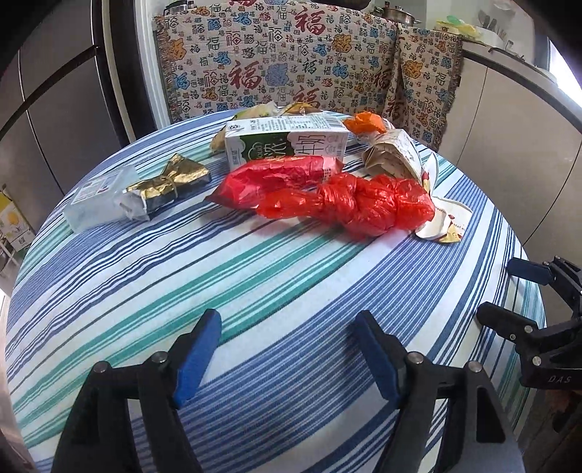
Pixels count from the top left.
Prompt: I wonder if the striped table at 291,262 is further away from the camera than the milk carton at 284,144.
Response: No

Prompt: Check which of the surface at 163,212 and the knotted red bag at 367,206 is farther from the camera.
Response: The surface at 163,212 is further.

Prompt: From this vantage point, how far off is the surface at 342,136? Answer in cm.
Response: That's 19.6cm.

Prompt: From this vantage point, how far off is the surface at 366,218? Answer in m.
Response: It's 0.142m away.

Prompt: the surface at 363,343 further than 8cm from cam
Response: Yes

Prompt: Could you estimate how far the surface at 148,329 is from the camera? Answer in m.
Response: About 0.118m.

